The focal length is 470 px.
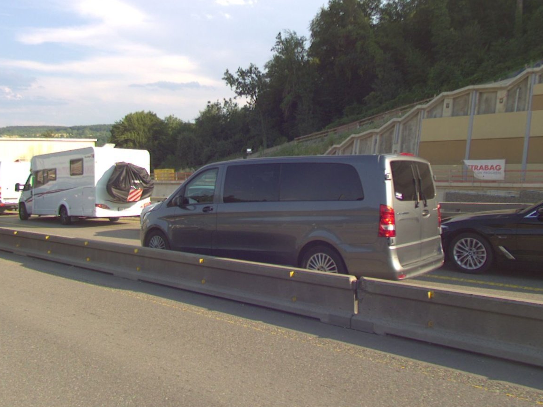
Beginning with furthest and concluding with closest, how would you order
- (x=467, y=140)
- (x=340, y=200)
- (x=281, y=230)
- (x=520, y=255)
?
(x=467, y=140)
(x=520, y=255)
(x=281, y=230)
(x=340, y=200)

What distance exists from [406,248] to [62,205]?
48.8ft

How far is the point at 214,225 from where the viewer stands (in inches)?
285

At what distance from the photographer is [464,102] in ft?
157

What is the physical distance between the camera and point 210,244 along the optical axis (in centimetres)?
746

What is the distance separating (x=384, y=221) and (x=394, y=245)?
303 mm

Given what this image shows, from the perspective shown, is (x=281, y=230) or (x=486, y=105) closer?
(x=281, y=230)

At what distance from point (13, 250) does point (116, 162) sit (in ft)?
21.7

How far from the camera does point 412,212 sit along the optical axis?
5.33 metres

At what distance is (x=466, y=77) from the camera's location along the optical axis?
71806mm

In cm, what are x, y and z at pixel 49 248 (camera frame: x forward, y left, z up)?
(905, 437, -85)

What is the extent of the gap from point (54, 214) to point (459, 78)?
6719cm

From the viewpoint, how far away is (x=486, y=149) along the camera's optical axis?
4549cm

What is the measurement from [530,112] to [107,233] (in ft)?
137

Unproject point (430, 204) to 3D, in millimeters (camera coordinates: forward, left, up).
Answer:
(5310, -1776, -10)

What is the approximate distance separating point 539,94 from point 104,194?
41.8m

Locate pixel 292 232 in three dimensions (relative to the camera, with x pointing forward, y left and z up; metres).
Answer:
(6.39, -0.28, -0.38)

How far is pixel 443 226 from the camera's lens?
5.40 m

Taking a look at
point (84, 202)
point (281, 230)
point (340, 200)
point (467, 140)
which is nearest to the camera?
point (340, 200)

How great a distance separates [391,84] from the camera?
80.2 m

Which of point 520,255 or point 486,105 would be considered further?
point 486,105

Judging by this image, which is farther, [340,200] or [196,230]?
[196,230]

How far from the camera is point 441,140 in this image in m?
48.1
